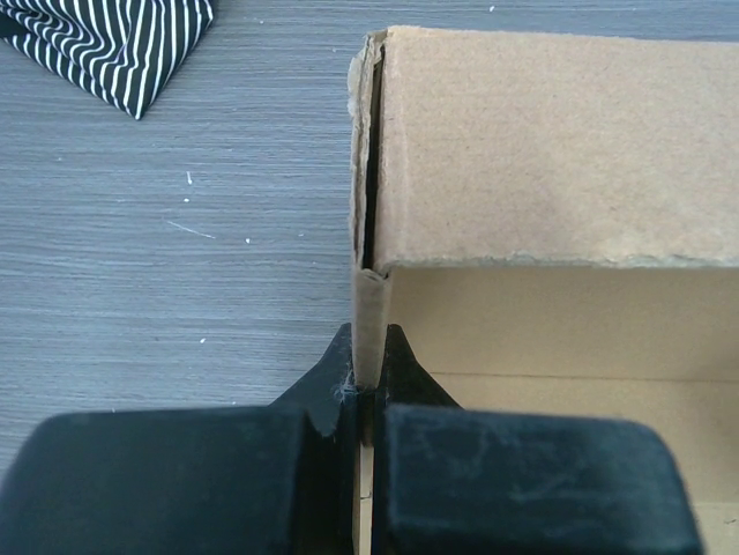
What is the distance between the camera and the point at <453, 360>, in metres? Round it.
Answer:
around 0.22 metres
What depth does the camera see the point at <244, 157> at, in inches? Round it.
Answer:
around 13 inches
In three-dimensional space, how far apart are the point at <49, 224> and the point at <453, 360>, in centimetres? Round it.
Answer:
around 29 centimetres
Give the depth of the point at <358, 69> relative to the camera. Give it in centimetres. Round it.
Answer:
around 9 centimetres
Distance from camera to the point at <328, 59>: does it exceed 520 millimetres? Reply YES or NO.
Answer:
NO
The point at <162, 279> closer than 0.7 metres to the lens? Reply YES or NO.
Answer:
YES
